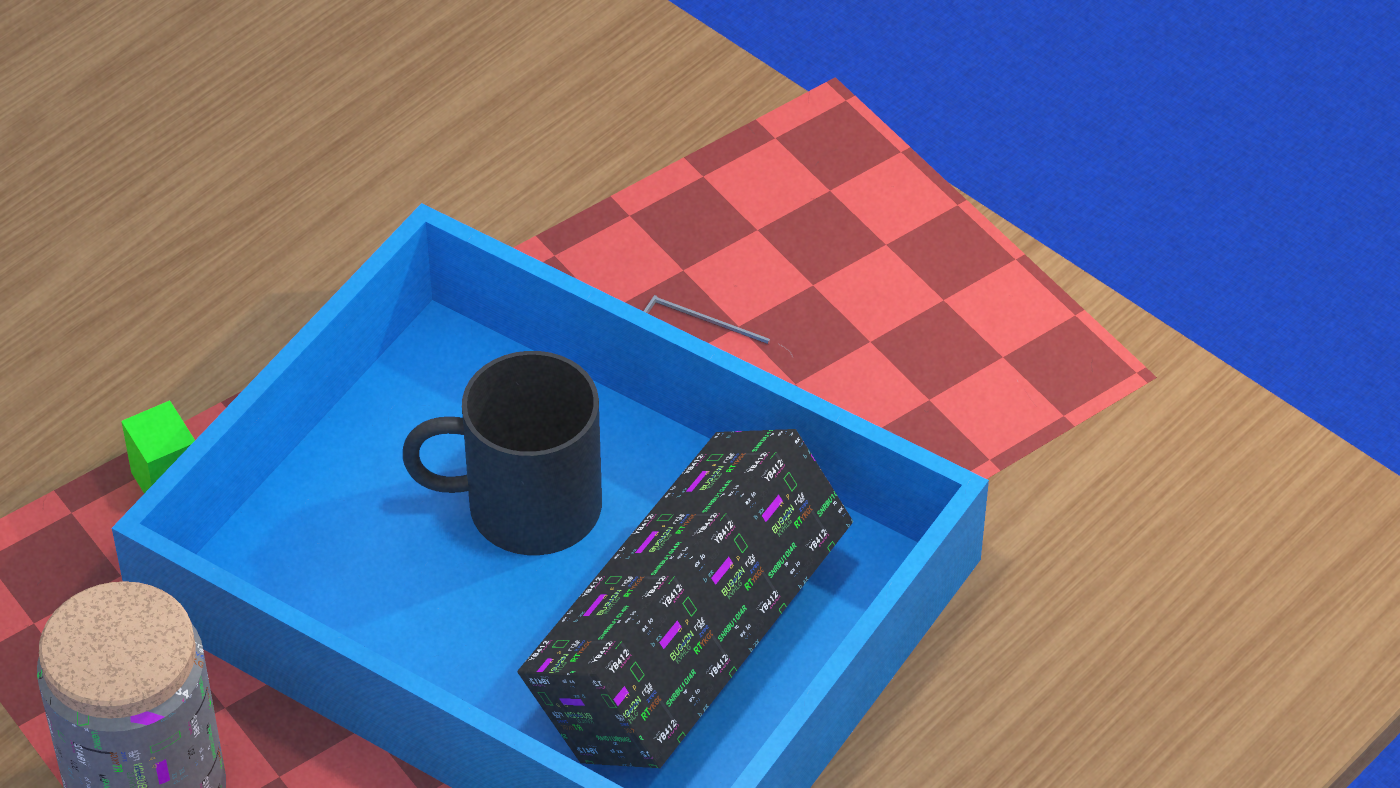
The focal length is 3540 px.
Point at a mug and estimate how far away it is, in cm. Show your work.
Location: (519, 483)
Edge pixels: (465, 390), (596, 522)
Span in pixels = √((596 - 465)² + (522 - 390)²) = 186 px
True span ≈ 11.4 cm
Distance = focal length × true span / span in pixels = 3540 × 11.4 / 186 = 217.0 cm
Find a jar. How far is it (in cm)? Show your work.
Location: (128, 692)
Edge pixels: (44, 707), (207, 677)
Span in pixels = √((207 - 44)² + (707 - 677)²) = 166 px
True span ≈ 8.6 cm
Distance = focal length × true span / span in pixels = 3540 × 8.6 / 166 = 183.4 cm
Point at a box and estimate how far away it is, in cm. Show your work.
Location: (686, 598)
Edge pixels: (568, 744), (810, 453)
Span in pixels = √((810 - 568)² + (744 - 453)²) = 378 px
True span ≈ 21.8 cm
Distance = focal length × true span / span in pixels = 3540 × 21.8 / 378 = 204.2 cm
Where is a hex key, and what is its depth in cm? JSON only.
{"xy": [704, 318], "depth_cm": 220.4}
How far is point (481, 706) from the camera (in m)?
2.014
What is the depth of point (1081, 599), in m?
2.067
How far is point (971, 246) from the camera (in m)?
2.246
